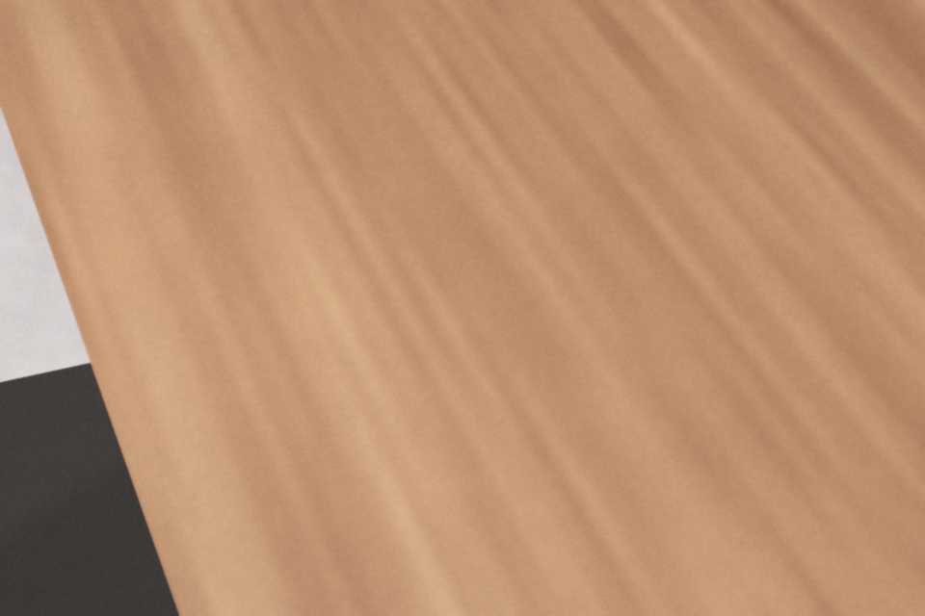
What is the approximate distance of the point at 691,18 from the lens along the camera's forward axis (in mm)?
181

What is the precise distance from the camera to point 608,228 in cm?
15.8

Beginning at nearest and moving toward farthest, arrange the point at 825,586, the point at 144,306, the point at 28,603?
1. the point at 825,586
2. the point at 144,306
3. the point at 28,603

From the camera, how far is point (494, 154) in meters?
0.166

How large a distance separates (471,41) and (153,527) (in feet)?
0.262

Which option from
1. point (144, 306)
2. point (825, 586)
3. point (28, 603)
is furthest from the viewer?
point (28, 603)

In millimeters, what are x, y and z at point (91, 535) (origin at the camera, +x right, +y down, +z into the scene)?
(-148, 91, 534)

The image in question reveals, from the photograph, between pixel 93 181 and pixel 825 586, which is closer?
pixel 825 586

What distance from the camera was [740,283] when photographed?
0.152 m

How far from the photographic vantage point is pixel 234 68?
0.178 metres

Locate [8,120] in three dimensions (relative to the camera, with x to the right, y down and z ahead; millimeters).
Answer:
(-59, -24, 174)

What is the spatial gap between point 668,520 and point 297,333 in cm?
4.6

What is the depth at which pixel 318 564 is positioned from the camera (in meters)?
0.132

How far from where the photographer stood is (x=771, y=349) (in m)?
0.146

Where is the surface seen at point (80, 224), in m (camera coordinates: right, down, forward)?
(-0.046, -0.010, 0.162)

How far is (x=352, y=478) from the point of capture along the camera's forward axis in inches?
5.42

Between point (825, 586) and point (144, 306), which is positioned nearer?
point (825, 586)

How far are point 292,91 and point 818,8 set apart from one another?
0.235 feet

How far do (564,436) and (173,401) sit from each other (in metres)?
0.042

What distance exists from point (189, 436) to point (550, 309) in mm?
42

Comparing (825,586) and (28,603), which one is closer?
(825,586)

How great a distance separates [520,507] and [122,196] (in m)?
0.065

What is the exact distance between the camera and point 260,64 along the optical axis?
17.8 cm
